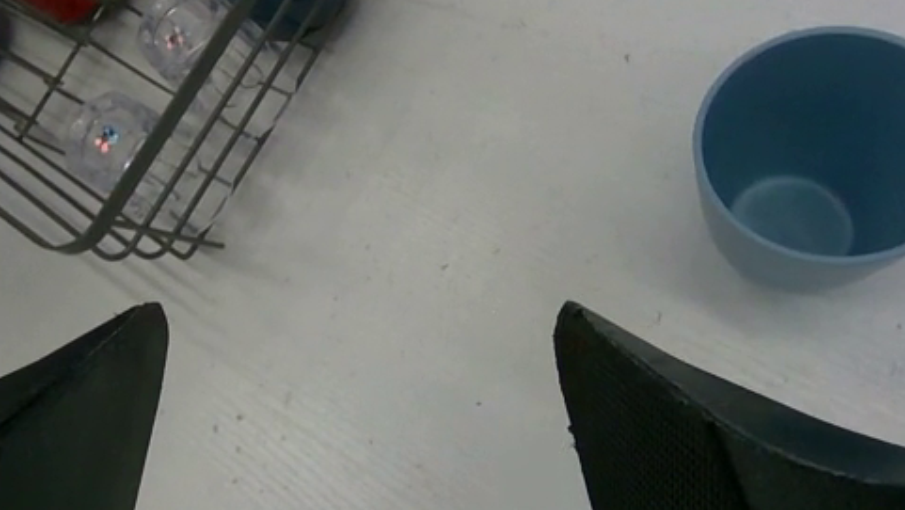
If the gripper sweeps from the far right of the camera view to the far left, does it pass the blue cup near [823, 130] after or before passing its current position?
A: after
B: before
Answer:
B
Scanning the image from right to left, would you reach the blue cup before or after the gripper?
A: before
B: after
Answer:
A
